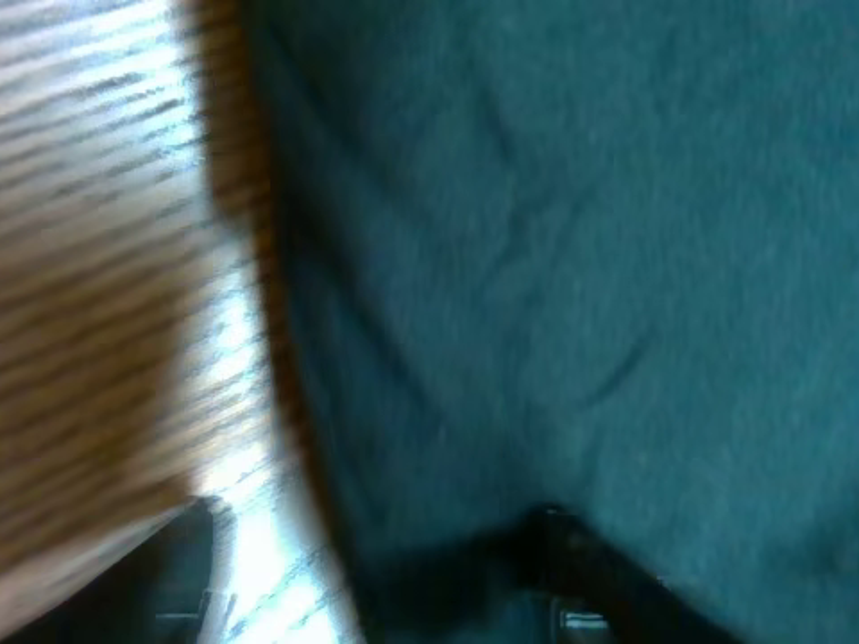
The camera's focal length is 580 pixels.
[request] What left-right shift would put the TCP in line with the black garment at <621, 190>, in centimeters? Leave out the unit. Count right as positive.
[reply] +4.7
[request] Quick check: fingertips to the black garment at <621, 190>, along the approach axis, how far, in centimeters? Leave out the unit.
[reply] 4.3
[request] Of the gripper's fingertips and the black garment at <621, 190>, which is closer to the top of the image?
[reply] the black garment at <621, 190>
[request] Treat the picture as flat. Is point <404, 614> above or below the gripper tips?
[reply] below
